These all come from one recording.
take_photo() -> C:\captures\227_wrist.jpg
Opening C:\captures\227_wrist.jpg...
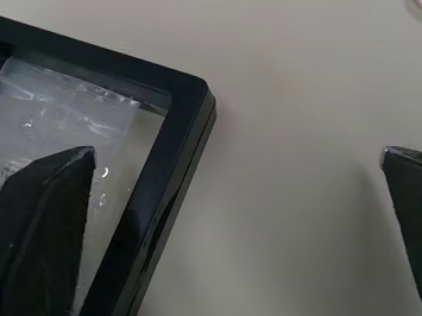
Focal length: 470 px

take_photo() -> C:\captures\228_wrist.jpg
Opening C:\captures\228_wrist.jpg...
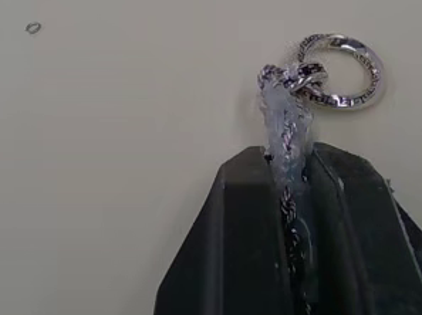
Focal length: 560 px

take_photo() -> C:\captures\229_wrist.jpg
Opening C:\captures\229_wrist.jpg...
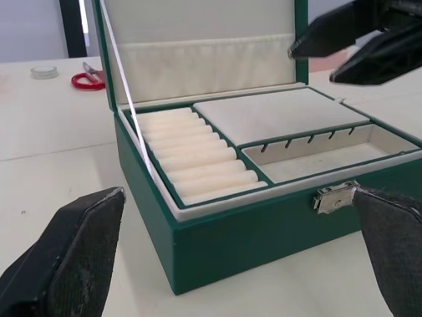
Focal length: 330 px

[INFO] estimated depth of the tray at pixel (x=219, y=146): 0.254m
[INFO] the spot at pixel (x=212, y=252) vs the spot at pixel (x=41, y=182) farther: the spot at pixel (x=41, y=182)
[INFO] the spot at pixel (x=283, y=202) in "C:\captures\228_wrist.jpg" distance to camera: 0.089m
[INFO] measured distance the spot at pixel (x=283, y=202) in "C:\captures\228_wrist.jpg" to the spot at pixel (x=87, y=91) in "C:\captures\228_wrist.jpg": 0.047m
